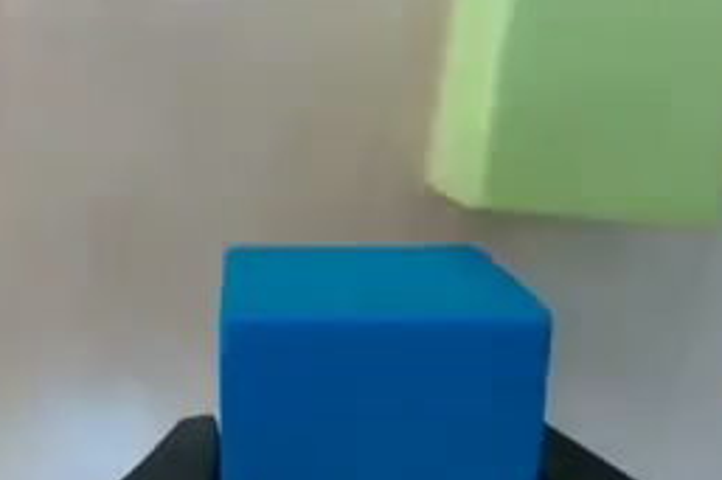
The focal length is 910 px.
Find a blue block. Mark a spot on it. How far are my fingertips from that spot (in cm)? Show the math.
Where the fingertips would meet: pixel (357, 465), depth ~ 11.0 cm
Blue block: pixel (383, 338), depth ~ 8.2 cm
Ahead = object depth - fingertip depth = 8.2 - 11.0 = -2.8 cm
Right of the fingertips ~ 0.0 cm
Down from the fingertips ~ -1.6 cm
Total distance = sqrt(ahead**2 + right**2 + down**2) = sqrt((-2.8)**2 + 0.0**2 + (-1.6)**2) = 3.2 cm
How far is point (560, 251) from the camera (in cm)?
13.5
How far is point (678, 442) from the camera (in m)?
0.142
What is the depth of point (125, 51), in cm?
12.7
